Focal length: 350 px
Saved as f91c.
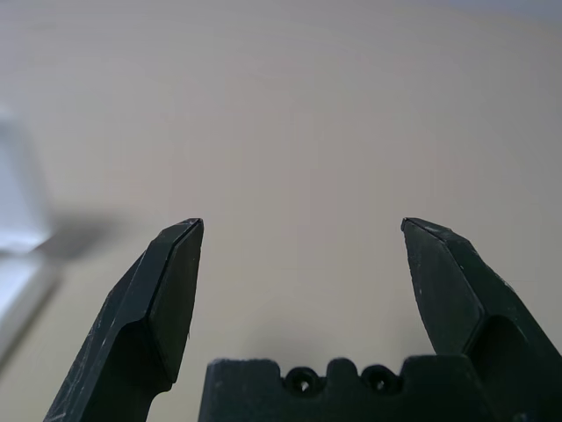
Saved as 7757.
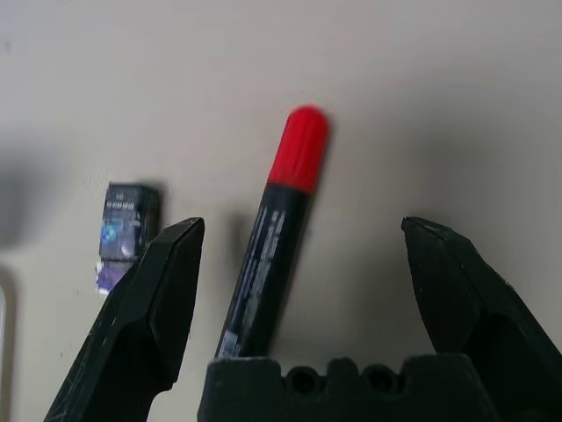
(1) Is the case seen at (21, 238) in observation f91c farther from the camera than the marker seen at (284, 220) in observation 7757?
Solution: Yep
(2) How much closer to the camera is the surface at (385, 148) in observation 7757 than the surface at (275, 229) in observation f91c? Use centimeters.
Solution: 11.5 cm
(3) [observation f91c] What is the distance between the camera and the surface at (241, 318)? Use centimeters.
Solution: 19.8 cm
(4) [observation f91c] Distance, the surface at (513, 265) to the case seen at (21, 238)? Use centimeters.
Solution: 32.4 cm
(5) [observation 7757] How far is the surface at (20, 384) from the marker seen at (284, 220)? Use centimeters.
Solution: 13.6 cm
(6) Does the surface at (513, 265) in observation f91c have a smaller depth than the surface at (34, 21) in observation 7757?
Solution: Nope
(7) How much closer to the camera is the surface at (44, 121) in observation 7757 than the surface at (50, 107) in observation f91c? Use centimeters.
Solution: 22.3 cm
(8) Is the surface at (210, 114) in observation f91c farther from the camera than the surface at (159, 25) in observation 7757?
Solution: Yep
